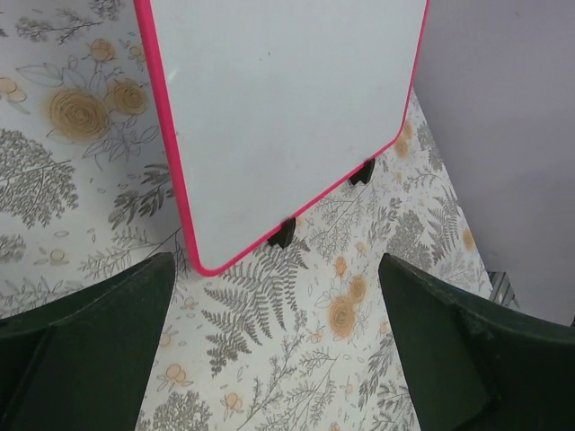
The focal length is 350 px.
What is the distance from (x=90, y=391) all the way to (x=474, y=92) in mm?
657

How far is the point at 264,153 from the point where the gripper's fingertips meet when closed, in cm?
13.1

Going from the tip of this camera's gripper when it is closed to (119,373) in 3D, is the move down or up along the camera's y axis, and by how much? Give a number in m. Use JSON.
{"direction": "down", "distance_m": 0.026}

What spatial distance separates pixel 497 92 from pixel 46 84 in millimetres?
603

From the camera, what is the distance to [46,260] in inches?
8.83

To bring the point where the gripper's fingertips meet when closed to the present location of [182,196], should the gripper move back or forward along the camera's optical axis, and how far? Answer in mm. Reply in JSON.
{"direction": "forward", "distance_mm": 65}

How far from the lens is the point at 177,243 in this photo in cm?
28.3

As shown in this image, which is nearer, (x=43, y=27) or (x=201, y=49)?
(x=201, y=49)

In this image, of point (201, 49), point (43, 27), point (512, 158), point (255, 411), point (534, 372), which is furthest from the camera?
point (512, 158)

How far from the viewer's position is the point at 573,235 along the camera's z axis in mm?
590

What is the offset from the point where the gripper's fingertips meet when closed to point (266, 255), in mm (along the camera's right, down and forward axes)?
(-12, 17, 188)

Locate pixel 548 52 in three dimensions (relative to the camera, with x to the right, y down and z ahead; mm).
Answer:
(378, -235, 491)

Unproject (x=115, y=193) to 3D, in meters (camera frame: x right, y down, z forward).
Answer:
(-0.121, -0.019, 0.258)

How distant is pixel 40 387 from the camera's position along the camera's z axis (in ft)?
0.22

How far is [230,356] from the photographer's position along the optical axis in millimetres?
297

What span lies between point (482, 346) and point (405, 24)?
37.2 cm

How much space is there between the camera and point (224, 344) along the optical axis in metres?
0.29

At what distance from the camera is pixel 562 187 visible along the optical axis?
0.56 m

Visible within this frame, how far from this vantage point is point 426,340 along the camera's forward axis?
10.4cm

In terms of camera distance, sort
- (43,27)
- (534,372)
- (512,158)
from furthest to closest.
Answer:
(512,158), (43,27), (534,372)

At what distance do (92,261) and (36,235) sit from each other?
0.123 feet

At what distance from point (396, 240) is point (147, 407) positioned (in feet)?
1.19

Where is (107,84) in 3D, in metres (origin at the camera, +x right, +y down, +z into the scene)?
(-0.132, -0.102, 0.266)

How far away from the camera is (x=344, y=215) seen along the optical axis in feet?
1.38

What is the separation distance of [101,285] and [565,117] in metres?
0.65

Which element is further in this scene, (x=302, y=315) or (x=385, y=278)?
(x=302, y=315)

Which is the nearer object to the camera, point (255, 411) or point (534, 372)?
point (534, 372)
